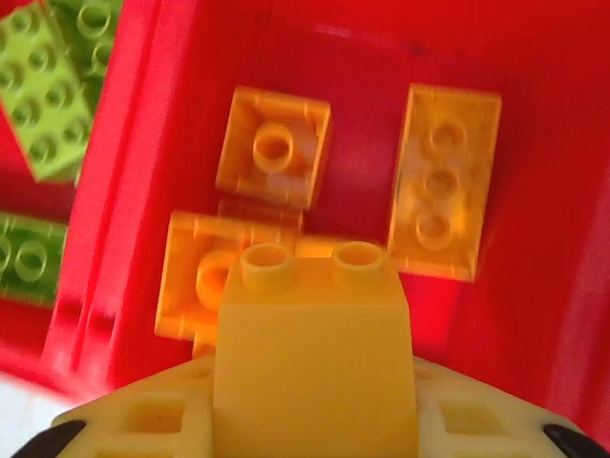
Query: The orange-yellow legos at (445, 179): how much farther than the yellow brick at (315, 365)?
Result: 9.0 cm.
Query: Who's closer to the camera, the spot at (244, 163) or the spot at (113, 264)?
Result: The spot at (113, 264).
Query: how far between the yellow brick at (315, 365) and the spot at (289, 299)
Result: 1.0 cm.
